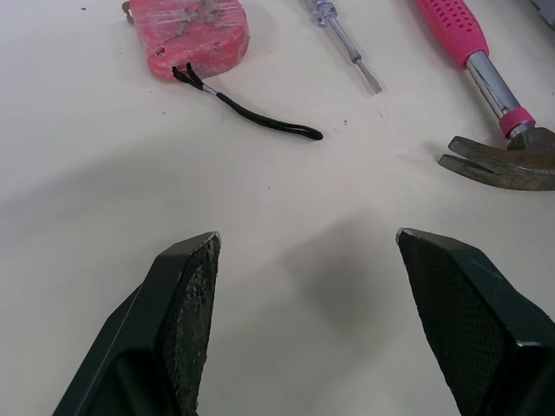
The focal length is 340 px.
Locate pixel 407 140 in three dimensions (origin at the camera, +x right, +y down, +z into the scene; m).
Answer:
(0.056, -0.029, 0.150)

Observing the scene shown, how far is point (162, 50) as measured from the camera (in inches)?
6.12

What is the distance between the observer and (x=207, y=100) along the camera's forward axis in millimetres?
157

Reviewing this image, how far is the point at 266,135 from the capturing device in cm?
14.9

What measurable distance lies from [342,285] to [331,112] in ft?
0.263

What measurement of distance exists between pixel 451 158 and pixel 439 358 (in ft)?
0.291

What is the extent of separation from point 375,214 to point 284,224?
3.5 centimetres

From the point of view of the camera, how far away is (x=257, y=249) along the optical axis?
0.125 metres

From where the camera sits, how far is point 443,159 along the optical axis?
142 mm

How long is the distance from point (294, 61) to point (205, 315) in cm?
13.6

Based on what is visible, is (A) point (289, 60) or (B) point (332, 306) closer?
(B) point (332, 306)

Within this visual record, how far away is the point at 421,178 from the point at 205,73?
10.9 centimetres

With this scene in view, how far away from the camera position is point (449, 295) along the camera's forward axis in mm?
74

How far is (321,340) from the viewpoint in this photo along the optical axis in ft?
0.353

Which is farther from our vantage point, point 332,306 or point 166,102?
point 166,102

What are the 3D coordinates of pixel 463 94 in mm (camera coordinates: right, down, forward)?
(89, -54, 164)

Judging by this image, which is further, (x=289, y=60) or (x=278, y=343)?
(x=289, y=60)

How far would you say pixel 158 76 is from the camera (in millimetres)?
163

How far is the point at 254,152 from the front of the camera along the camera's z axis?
144mm

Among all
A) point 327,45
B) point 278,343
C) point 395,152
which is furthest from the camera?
point 327,45

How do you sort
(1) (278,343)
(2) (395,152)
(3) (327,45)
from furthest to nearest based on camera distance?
1. (3) (327,45)
2. (2) (395,152)
3. (1) (278,343)

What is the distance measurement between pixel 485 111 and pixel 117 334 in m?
0.173

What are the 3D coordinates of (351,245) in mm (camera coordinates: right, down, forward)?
(26, 14, 125)
